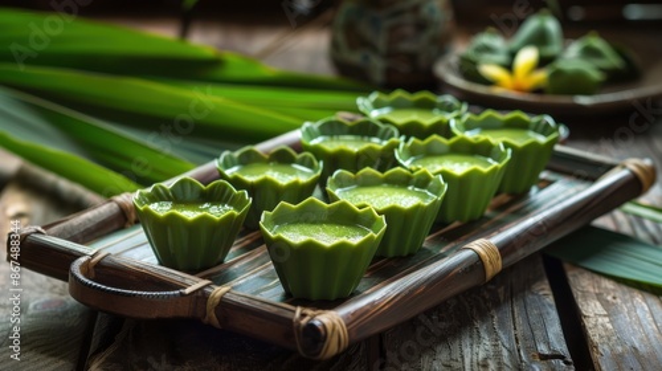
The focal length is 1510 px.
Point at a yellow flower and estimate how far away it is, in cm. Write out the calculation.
Location: (519, 72)
Edge pixels: (482, 74), (546, 70)
Span in the image = sqrt((546 - 482)^2 + (74 - 70)^2) = 64 px
Real span ≈ 5.5 cm
Distance = focal length * real span / span in the image = 1510 * 5.5 / 64 = 129.8 cm
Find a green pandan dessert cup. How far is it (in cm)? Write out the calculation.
Location: (321, 247)
Edge pixels: (268, 249), (379, 243)
Span in the image = sqrt((379 - 268)^2 + (249 - 243)^2) = 111 px
Real span ≈ 5.9 cm
Distance = focal length * real span / span in the image = 1510 * 5.9 / 111 = 80.3 cm
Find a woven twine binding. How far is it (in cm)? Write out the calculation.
Location: (330, 331)
Edge pixels: (294, 314), (346, 346)
Span in the image = sqrt((346 - 294)^2 + (346 - 314)^2) = 61 px
Real span ≈ 3.0 cm
Distance = focal length * real span / span in the image = 1510 * 3.0 / 61 = 74.3 cm
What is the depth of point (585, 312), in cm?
88.9
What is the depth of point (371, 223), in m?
0.83
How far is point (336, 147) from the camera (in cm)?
94.8
